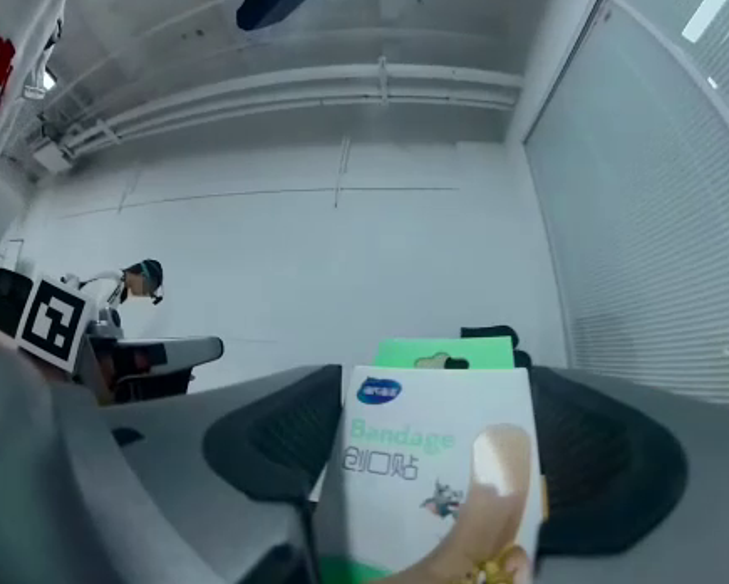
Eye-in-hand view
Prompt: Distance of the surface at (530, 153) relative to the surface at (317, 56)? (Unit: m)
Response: 1.90 metres.

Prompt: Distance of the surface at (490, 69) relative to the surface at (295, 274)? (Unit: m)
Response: 2.35 metres.

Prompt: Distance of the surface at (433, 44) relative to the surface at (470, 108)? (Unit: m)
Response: 0.65 metres.

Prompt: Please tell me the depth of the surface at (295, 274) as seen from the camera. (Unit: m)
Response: 1.65 metres.

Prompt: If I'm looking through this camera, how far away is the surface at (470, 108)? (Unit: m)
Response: 1.72 metres.

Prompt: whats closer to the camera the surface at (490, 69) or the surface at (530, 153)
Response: The surface at (530, 153).

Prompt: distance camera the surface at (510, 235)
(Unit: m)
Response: 1.44 metres.

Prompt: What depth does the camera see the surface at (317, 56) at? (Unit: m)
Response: 1.61 metres.

